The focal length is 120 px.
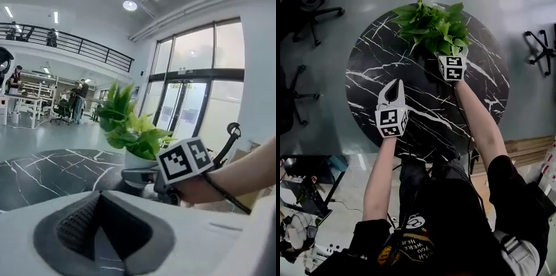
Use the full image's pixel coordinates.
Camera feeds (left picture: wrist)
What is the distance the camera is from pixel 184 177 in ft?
0.684

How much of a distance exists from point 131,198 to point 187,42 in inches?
195.05

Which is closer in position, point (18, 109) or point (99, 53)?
point (18, 109)

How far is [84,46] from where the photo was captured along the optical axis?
3527 mm

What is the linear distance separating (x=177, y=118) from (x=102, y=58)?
371.7cm

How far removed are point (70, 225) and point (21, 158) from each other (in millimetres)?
311

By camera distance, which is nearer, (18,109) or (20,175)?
(20,175)

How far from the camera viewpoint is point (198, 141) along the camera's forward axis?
23.6 centimetres

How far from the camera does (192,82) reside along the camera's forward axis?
3415 millimetres

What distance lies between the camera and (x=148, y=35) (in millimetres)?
4154

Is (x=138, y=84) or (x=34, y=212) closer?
(x=34, y=212)

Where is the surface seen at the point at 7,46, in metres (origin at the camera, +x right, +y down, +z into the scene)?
(-4.251, -3.424, 1.700)

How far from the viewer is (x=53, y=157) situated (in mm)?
292

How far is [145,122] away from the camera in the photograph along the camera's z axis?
29.8 cm

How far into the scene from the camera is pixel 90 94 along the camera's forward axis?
18.140 ft

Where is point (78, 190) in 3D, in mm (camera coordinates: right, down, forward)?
(-123, 120, 218)

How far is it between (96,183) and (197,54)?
4.441 m
